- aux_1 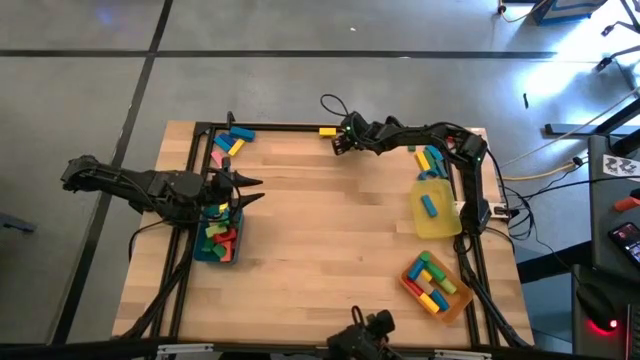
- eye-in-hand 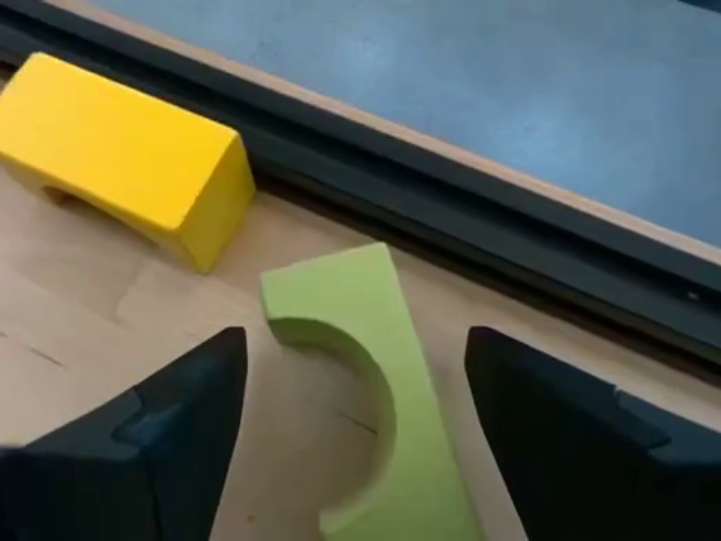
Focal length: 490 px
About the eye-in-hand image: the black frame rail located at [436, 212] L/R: right
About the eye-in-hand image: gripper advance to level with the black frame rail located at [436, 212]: 2.0 cm
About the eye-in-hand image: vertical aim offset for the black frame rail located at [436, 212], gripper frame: up by 2.6 cm
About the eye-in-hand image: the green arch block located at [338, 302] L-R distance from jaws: left by 0.5 cm
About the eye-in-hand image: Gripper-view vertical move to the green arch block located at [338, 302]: up
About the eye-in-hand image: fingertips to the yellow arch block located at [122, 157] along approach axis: 2.0 cm
